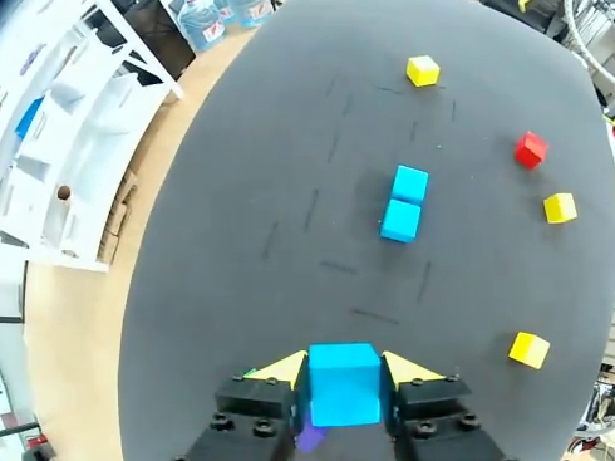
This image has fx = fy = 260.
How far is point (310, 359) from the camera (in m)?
0.108
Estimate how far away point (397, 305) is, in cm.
25.5
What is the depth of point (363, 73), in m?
0.296
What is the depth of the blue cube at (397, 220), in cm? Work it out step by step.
Actual span ≈ 3.0 cm
Edges: (384, 218), (416, 225)
Span in the image = √((416 − 384)² + (225 − 218)²) = 33 px
Distance from the camera = focal length × actual span / span in the image = 260 × 3.0 / 33 = 23.6 cm
